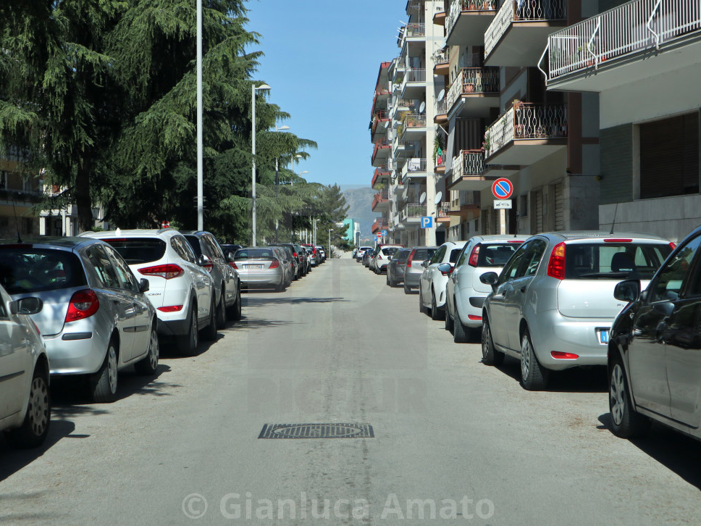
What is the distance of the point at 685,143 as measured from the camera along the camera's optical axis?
19616 mm

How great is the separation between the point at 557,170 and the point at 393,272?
8.73 metres

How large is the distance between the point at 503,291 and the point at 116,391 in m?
4.45

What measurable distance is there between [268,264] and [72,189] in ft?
26.2

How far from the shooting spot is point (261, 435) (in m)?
7.03

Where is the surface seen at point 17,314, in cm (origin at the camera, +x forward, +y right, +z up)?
(638, -236, -36)

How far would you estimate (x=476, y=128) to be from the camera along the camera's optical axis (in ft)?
141

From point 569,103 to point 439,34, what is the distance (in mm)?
48361

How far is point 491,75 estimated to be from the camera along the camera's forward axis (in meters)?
38.1

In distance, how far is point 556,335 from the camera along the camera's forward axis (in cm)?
871

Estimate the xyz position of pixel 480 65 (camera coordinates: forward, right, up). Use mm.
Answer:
(39925, 5725, 8693)

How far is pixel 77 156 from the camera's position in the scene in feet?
73.5

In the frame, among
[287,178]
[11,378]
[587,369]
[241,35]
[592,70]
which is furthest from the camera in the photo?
[287,178]

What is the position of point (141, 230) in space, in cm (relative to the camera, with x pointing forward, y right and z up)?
(1266, -293, 45)

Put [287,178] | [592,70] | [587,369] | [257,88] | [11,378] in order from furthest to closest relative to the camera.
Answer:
[287,178], [257,88], [592,70], [587,369], [11,378]

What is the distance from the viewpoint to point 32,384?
655 cm

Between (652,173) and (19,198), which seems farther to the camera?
(19,198)

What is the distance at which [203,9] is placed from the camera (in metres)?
26.4

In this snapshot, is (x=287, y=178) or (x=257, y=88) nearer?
(x=257, y=88)

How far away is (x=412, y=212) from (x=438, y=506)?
7294 centimetres

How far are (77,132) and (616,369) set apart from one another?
17299 millimetres

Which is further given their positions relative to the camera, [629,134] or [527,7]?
[527,7]

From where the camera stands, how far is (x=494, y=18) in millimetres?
31070
